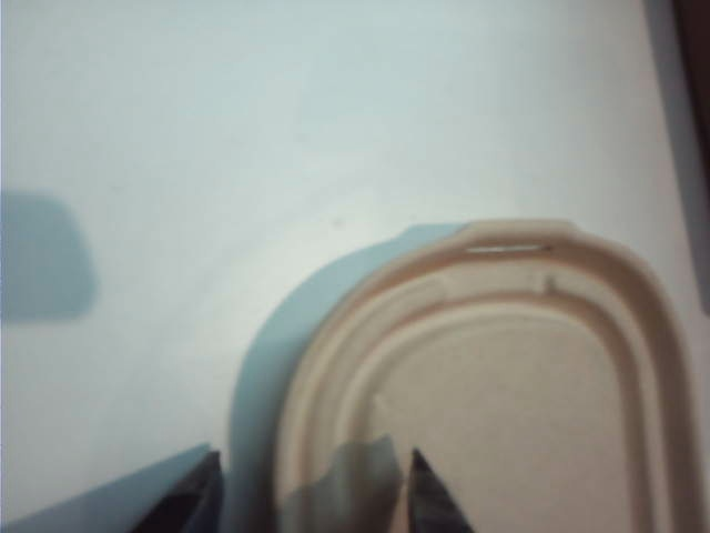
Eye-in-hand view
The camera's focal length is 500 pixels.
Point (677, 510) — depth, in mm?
150
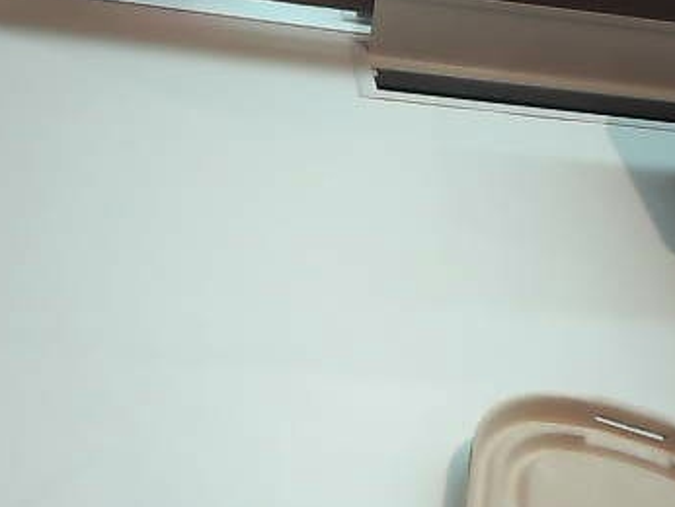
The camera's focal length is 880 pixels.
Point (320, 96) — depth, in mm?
637
